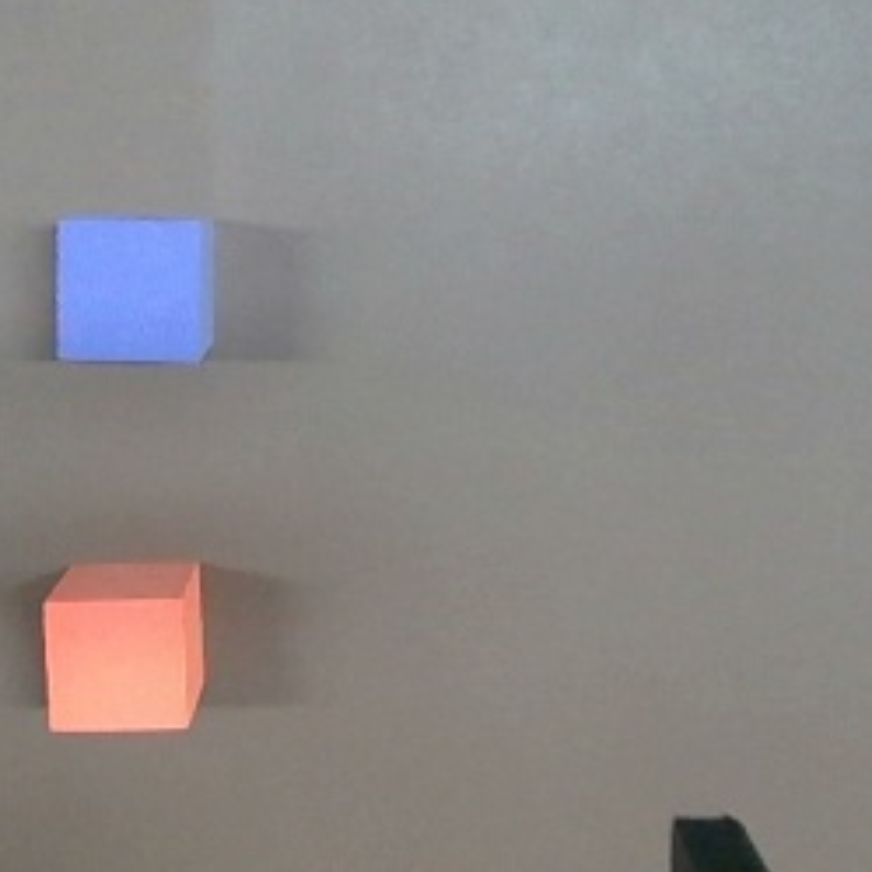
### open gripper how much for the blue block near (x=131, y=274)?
Just about 65 mm.

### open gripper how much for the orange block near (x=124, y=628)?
Just about 68 mm.

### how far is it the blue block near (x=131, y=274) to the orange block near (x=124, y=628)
Around 156 mm.

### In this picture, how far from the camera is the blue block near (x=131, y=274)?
Around 568 mm.

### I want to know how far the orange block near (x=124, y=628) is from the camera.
Roughly 594 mm.

